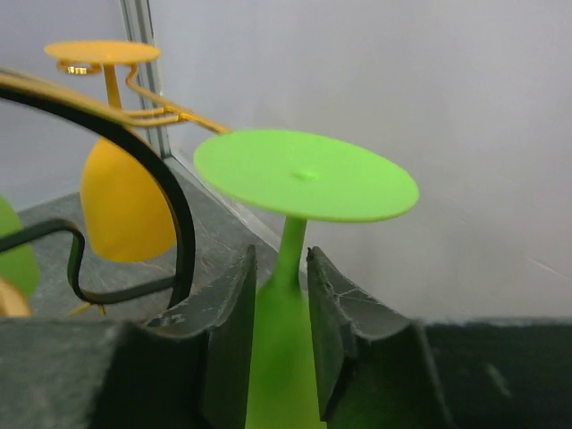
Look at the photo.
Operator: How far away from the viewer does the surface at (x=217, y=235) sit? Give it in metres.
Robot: I'd estimate 0.472 metres.
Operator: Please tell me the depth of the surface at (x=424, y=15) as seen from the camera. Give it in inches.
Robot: Depth: 8.9 inches.
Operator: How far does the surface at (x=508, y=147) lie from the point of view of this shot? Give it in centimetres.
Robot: It's roughly 21.6 centimetres from the lens.
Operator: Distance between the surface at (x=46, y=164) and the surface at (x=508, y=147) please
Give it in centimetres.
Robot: I'd say 62.0 centimetres.
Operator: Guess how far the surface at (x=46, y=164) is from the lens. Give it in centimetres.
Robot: I'd estimate 55.0 centimetres.
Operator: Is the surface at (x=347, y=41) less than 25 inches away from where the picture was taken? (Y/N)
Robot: Y
